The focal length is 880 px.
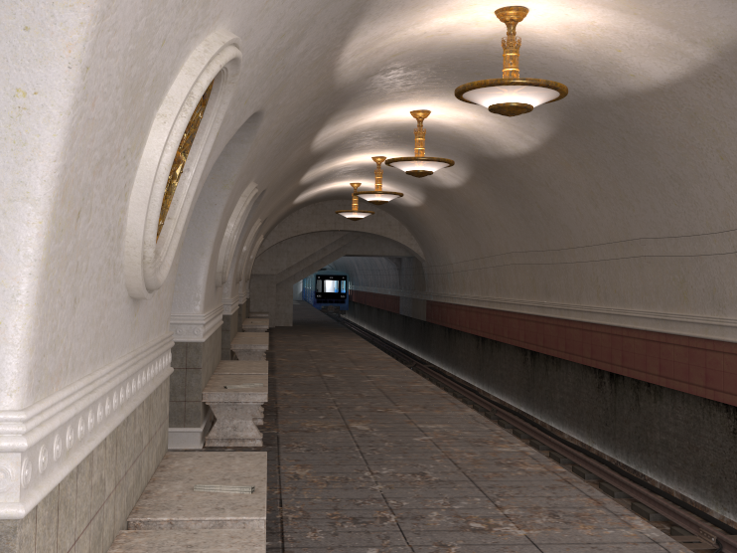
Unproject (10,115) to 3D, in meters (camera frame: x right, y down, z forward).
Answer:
(-0.87, -0.39, 2.11)

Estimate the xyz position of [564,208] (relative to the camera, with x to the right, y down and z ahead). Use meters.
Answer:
(3.04, -1.06, 13.64)

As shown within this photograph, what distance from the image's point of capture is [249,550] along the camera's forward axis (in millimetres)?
3502

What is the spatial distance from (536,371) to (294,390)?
6056 mm

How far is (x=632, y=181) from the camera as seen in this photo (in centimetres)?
1089

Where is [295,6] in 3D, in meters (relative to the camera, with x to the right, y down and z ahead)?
(-0.41, -1.50, 4.83)

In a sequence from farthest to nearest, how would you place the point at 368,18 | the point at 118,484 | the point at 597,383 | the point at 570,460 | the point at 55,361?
the point at 597,383
the point at 570,460
the point at 368,18
the point at 118,484
the point at 55,361

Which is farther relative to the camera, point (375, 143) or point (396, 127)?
point (375, 143)

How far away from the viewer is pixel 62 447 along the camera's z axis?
104 inches

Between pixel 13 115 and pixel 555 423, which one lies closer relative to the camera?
pixel 13 115

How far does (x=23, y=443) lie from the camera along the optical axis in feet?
7.14

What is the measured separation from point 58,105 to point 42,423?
0.85 meters

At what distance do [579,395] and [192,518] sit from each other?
11.4 metres

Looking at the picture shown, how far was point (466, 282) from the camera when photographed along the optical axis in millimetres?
22301

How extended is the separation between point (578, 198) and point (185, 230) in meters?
8.57

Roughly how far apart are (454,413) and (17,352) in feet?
28.7

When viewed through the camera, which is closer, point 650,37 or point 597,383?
point 650,37

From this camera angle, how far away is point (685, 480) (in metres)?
10.8

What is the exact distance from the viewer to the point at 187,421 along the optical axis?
321 inches

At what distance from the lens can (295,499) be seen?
6351 millimetres

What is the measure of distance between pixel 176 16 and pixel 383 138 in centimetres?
1230

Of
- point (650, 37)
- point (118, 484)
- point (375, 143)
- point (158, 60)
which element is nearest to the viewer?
point (158, 60)

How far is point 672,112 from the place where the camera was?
29.1 ft
